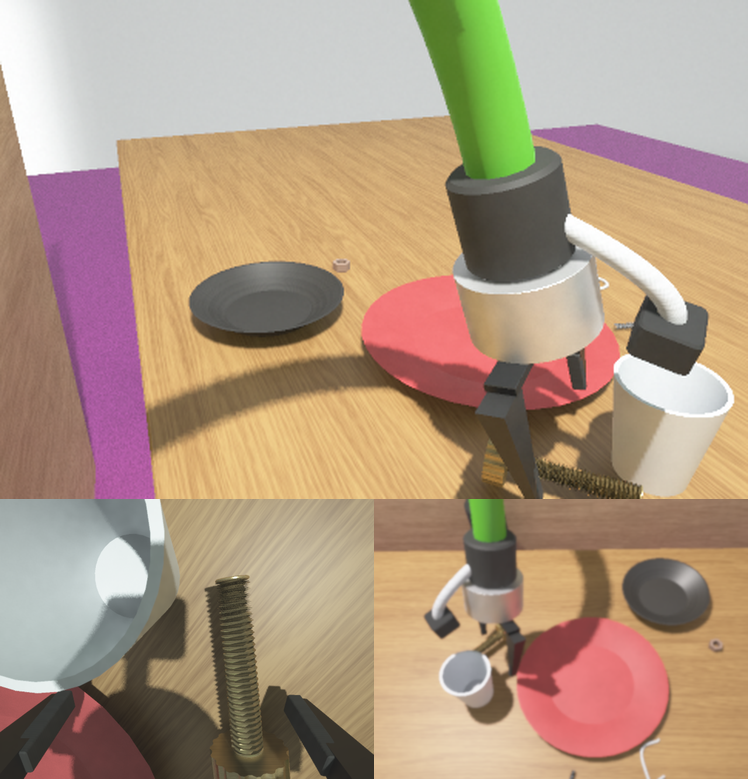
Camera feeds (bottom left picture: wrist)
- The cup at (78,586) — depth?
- 115 mm
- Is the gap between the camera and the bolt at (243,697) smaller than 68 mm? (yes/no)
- no
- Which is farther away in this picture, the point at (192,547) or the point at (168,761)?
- the point at (168,761)
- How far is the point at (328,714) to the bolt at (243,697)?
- 58 mm
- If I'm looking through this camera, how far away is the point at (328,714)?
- 123 mm
